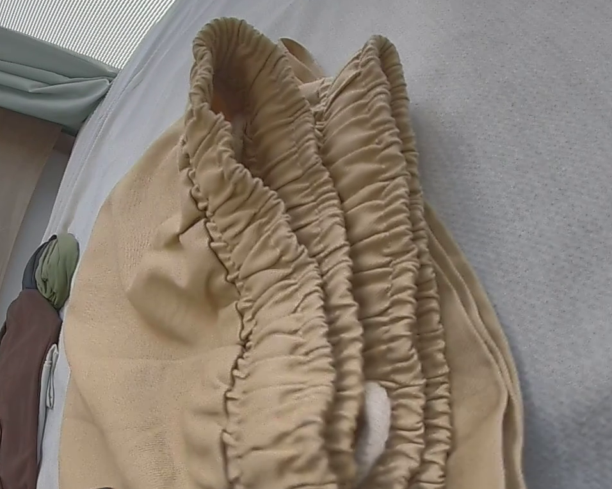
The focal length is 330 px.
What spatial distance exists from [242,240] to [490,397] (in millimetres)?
72

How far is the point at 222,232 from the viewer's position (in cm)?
9.3

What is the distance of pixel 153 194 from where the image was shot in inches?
5.93

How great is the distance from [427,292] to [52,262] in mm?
509

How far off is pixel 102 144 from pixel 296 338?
2.149 ft

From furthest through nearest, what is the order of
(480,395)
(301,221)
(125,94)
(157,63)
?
(125,94) → (157,63) → (301,221) → (480,395)

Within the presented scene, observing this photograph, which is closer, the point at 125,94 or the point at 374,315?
the point at 374,315

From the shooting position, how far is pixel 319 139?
98mm

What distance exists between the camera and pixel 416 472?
60 millimetres

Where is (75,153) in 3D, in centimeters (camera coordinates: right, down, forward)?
(-76.7, -35.2, 98.0)

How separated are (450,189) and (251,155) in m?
0.057

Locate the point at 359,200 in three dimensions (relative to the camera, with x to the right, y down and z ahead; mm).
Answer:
(14, -11, 86)

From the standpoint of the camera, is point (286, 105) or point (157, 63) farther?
point (157, 63)

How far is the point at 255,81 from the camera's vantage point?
100 millimetres

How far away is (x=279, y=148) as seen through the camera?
0.315 ft

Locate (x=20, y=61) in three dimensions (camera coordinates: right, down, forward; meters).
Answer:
(-0.956, -0.723, 0.876)

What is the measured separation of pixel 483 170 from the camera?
8.7cm

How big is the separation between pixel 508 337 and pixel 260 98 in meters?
0.092

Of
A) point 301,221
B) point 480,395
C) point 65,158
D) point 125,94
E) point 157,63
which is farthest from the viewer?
point 65,158

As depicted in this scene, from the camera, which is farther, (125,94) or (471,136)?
(125,94)

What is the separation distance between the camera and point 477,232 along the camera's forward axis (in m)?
0.082

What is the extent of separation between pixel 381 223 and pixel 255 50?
0.066 m

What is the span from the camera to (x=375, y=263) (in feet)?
0.260
